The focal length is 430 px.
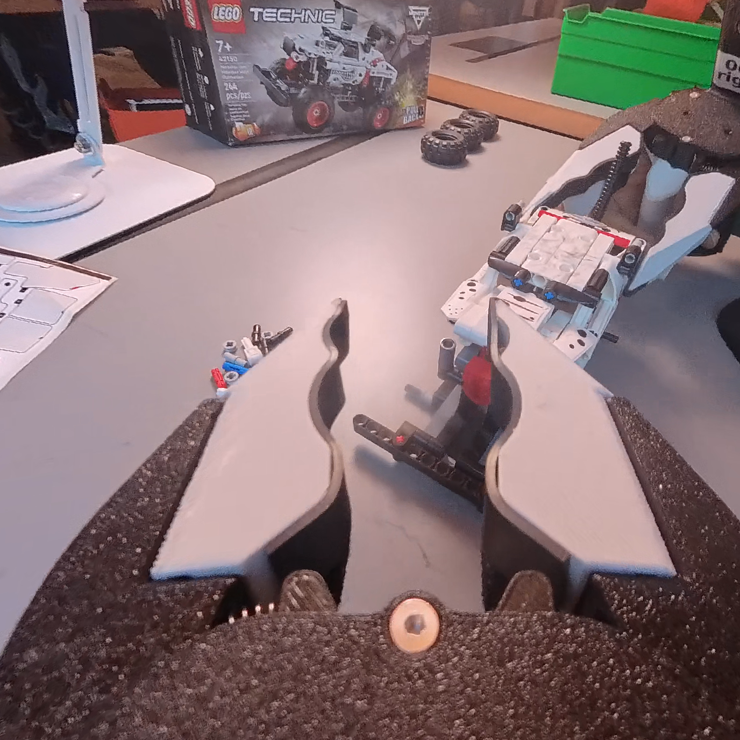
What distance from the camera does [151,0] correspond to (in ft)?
4.718

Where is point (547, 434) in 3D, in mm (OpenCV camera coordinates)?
(35, 13, 81)

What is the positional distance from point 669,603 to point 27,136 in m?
2.119

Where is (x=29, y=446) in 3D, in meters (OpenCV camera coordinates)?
(-0.158, 0.036, 0.232)

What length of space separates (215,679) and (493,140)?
0.650 m

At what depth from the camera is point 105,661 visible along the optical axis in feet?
0.192

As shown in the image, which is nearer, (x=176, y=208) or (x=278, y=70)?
(x=176, y=208)

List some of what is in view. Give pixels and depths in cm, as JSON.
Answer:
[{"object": "white booklet stand", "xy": [50, 183], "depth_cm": 39.8}, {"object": "green bin", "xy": [631, 54], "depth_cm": 53.9}]

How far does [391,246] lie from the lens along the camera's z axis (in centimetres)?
36.6

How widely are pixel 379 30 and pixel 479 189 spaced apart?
8.65 inches

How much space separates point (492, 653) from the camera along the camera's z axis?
5.0cm

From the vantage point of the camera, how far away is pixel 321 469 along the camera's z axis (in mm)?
80

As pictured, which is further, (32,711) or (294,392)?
(294,392)

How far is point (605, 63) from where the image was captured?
0.562 metres

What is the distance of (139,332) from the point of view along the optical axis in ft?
0.946

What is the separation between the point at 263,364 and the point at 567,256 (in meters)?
0.181

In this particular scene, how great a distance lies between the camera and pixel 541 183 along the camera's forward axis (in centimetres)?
46.9

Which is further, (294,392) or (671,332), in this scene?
(671,332)
